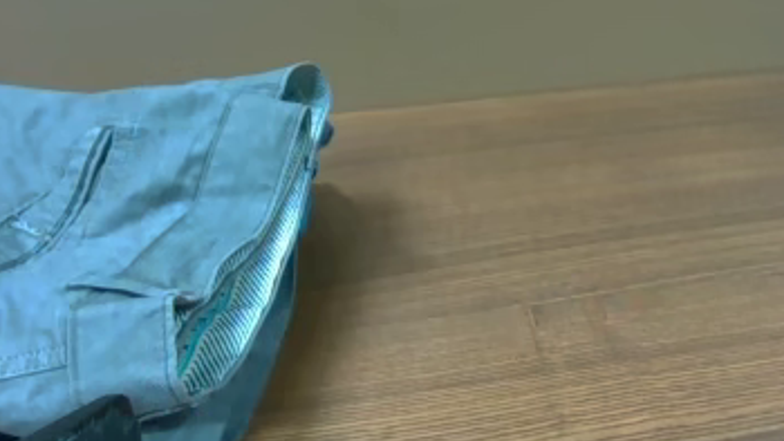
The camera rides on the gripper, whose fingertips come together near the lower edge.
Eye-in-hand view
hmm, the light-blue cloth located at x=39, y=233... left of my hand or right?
Relative to the end effector, the light-blue cloth located at x=39, y=233 falls on the left.

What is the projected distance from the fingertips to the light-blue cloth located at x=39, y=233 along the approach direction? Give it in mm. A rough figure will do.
For the fingertips to be even with the light-blue cloth located at x=39, y=233, the arm must advance 223 mm.

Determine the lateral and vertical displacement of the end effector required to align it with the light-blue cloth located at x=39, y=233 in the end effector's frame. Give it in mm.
To center the light-blue cloth located at x=39, y=233 on the tool axis, the gripper moves 218 mm left and 102 mm down.

